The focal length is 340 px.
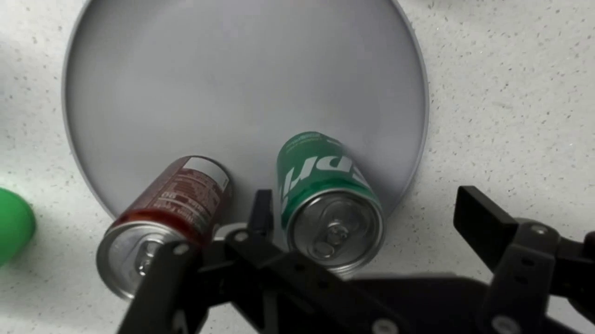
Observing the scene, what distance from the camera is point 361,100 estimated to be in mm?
267

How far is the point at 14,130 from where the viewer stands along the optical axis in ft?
0.859

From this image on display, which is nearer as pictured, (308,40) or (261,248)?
(261,248)

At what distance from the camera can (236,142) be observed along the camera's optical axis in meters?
0.273

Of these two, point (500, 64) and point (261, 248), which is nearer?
point (261, 248)

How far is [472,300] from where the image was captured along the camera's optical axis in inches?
3.47

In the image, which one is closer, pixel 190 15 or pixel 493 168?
pixel 190 15

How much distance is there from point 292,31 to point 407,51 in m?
0.088

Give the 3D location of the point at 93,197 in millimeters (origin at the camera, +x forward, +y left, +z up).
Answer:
(282, 170, -25)

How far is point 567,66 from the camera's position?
269 millimetres

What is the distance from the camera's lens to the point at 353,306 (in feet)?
0.250

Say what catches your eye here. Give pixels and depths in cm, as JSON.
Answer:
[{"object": "Sprite can", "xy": [315, 170], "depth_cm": 19.4}]

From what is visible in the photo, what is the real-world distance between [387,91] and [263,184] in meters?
0.125

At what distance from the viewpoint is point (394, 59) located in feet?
0.846

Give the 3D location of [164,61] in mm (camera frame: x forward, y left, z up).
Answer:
(251, 99, 78)

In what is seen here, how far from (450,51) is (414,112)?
0.052m

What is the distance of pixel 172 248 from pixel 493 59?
270 mm

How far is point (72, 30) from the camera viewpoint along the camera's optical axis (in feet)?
0.778
